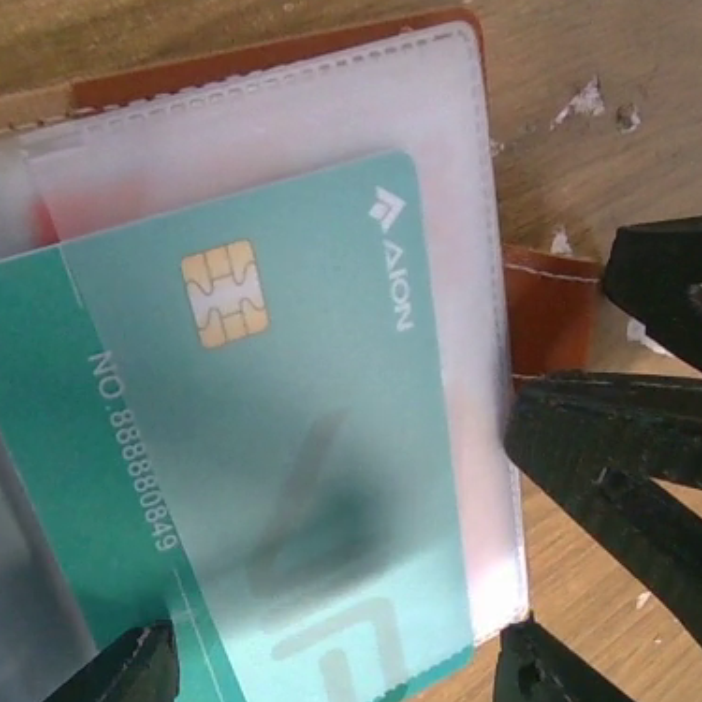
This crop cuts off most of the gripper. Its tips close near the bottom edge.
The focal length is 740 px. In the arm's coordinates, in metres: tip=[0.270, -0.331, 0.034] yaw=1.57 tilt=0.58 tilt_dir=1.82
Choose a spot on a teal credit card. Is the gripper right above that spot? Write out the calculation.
Teal credit card: pixel (208, 379)
Where the gripper would land: (291, 627)
Gap right in the image ~ -0.010 m
Gap up in the image ~ 0.039 m
Image right, in the arm's axes = (cos(yaw), sin(yaw)) = (cos(1.57), sin(1.57)) = (0.001, 1.000)
Image up, in the arm's axes = (-sin(yaw), cos(yaw)) = (-1.000, 0.001)
Move = gap right * image right + gap up * image up = -0.010 * (0.001, 1.000) + 0.039 * (-1.000, 0.001) = (-0.039, -0.010) m
Target = tip + move = (0.270, -0.331) + (-0.039, -0.010) = (0.231, -0.341) m
Length of the move = sqrt((-0.039)**2 + (-0.010)**2) = 0.040 m
Lined up (within 0.02 m)? 0.040 >= 0.02, so no
